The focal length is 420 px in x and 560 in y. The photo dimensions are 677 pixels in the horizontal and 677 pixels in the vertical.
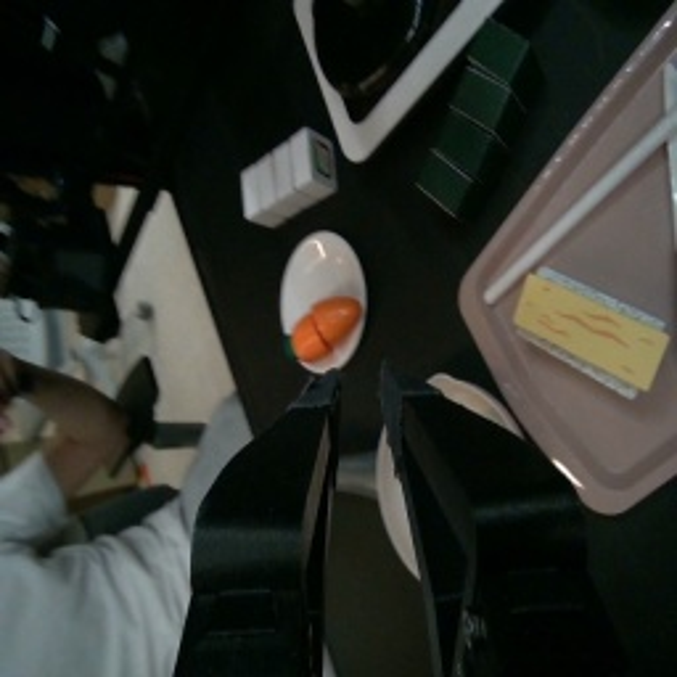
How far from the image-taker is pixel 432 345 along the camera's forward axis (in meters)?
0.33

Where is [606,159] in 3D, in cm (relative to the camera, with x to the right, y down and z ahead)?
(16.8, -8.4, 26.0)

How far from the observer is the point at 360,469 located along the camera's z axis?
34.6cm

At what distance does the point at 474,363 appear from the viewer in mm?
308

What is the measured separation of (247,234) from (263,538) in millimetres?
442

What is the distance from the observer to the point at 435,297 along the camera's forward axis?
1.084ft

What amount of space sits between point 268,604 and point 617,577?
0.26 m

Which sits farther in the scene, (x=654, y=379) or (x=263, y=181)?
(x=263, y=181)

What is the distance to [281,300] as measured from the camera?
43.3 centimetres

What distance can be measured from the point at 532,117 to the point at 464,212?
68 mm

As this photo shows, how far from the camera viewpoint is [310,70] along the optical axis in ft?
1.42

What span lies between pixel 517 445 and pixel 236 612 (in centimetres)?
6.0

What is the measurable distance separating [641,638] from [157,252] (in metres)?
1.95

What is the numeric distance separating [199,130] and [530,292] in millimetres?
475

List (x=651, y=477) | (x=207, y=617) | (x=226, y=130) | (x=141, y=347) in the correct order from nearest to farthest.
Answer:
(x=207, y=617), (x=651, y=477), (x=226, y=130), (x=141, y=347)

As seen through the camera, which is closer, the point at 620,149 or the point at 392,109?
the point at 620,149

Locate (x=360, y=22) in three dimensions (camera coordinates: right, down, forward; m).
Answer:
(0.017, -0.200, 0.350)

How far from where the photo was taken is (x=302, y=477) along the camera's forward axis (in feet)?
0.27

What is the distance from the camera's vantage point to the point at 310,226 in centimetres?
42.1

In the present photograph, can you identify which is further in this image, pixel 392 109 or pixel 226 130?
pixel 226 130

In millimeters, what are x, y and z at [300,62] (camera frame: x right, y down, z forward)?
(-43, -221, 443)

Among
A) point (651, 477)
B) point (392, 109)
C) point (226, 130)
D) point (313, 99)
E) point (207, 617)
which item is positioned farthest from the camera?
point (226, 130)

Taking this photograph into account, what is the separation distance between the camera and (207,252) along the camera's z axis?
1.756 feet
